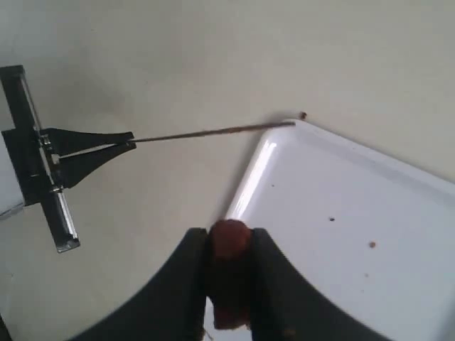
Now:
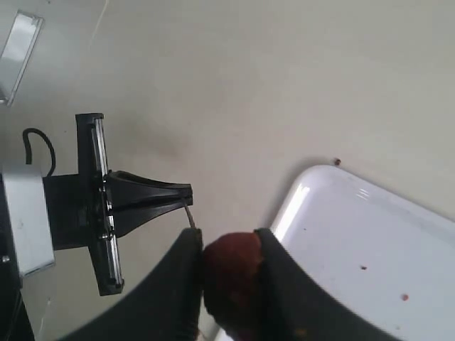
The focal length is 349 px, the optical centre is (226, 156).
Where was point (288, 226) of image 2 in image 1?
[257, 184]
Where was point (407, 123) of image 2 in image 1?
[372, 72]
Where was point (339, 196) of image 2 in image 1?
[306, 150]
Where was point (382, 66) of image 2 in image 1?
[348, 12]
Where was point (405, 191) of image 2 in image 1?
[371, 141]
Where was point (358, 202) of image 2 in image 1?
[325, 154]
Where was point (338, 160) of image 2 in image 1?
[304, 114]
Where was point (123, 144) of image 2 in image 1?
[76, 108]
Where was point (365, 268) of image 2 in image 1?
[332, 219]
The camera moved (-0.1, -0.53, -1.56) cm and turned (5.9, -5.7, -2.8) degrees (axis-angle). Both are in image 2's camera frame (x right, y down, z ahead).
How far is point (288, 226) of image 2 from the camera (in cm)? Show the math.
In image 1: (257, 184)
Lens distortion: small
Without the rotation = (257, 184) rotated by (-5.9, 5.7, 2.8) degrees = (291, 224)
Parallax in x = 291 - 288 = 3 px, too small to triangulate
Estimated depth ~ 32.5 cm
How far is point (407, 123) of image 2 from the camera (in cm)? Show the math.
In image 1: (372, 72)
Lens distortion: small
Without the rotation = (372, 72) rotated by (-5.9, 5.7, 2.8) degrees = (415, 114)
Parallax in y = 114 - 123 = -9 px, too small to triangulate
Estimated depth ~ 28.2 cm
